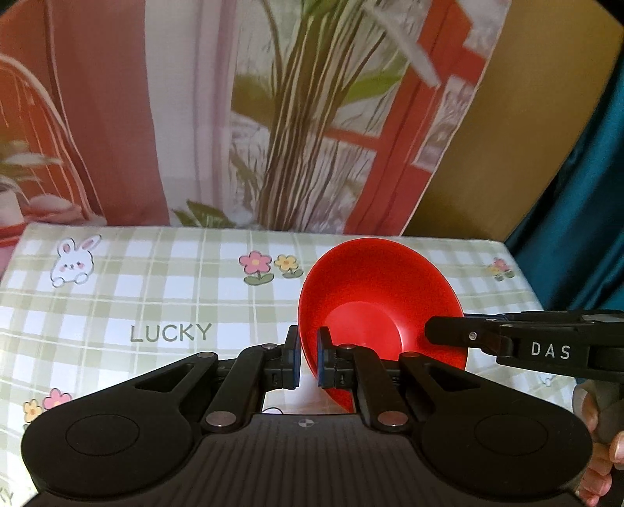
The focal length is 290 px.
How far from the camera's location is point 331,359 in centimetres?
10.6

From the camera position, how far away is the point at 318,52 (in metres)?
0.241

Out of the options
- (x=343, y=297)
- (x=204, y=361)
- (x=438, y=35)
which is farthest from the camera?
(x=438, y=35)

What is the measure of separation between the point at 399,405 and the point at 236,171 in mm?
355

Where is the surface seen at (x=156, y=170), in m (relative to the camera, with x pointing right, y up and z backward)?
(-0.197, 0.121, -0.332)

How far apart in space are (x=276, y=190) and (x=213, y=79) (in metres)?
0.187

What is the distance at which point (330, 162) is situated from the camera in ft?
1.204

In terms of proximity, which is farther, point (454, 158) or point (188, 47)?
point (454, 158)

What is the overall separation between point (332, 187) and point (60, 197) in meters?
0.415

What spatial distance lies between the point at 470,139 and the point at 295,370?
1.420 ft

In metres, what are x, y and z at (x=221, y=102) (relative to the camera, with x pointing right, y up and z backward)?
(-0.093, 0.175, -0.275)

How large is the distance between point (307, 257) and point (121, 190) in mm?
285

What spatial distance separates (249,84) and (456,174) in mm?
347

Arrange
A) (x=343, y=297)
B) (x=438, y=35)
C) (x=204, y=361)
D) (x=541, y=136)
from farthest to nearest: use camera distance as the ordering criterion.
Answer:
1. (x=541, y=136)
2. (x=438, y=35)
3. (x=343, y=297)
4. (x=204, y=361)

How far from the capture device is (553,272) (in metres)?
0.469

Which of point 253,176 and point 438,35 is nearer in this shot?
point 438,35

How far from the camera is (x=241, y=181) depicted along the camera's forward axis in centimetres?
37.8

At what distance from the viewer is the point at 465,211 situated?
48.9cm

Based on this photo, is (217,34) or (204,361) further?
(217,34)

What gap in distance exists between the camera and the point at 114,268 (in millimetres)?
315

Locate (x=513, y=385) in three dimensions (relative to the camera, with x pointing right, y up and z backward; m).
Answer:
(0.306, -0.180, -0.322)

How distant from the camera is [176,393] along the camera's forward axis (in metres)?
0.067

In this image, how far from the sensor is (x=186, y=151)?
0.320 meters
